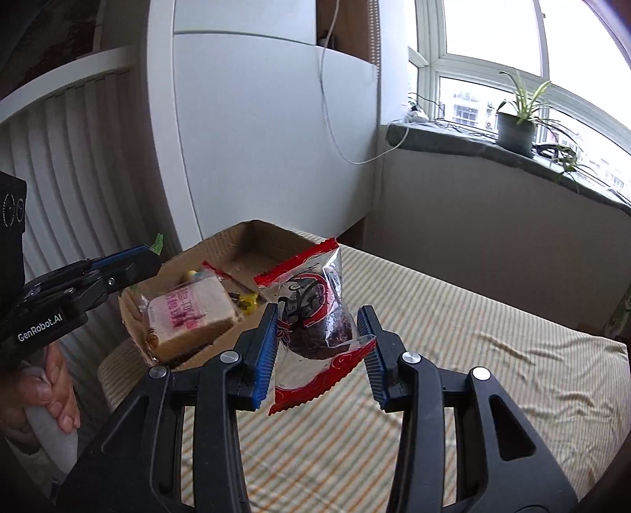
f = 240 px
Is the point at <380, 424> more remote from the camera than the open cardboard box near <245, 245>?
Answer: no
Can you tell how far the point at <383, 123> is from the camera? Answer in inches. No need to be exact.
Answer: around 27 inches
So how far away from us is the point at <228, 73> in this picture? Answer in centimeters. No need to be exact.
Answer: around 27 centimeters
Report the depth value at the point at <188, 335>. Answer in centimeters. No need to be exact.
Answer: around 21 centimeters
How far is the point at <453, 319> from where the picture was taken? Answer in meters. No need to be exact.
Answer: around 0.28 meters
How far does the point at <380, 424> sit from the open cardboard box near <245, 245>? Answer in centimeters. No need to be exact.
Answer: around 34 centimeters
